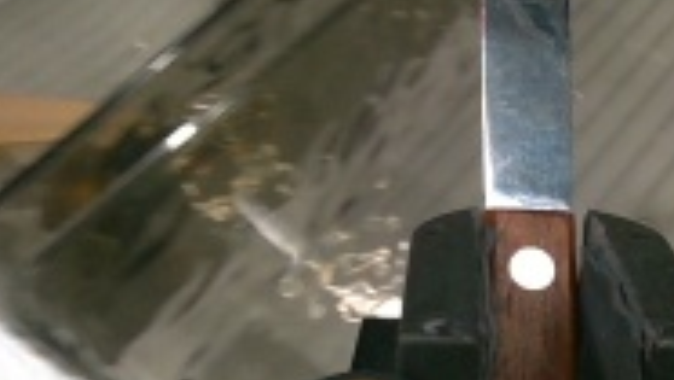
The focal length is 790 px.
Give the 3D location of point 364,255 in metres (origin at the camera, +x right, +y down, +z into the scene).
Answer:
(0.009, 0.019, 0.235)

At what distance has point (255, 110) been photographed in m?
0.182

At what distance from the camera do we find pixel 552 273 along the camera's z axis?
0.296ft

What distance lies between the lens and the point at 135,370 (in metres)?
0.210

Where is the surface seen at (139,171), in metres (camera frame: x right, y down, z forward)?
(-0.039, -0.003, 0.165)

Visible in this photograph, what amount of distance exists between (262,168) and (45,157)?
0.048 metres

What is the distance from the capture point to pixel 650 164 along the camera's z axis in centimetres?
23.5

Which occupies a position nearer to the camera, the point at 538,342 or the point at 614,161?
the point at 538,342

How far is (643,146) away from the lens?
240 millimetres

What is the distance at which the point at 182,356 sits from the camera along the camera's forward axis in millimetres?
223

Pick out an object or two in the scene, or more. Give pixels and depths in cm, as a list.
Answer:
- steak knife [530, 110]: 10.1 cm

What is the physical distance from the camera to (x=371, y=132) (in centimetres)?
22.6

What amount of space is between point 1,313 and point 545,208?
0.146 meters

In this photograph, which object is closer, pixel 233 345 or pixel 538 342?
pixel 538 342

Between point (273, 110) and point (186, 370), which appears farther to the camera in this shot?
point (186, 370)

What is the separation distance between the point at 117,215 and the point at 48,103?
0.399 feet

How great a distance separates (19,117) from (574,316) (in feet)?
0.735

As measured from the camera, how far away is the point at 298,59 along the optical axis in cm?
18.4
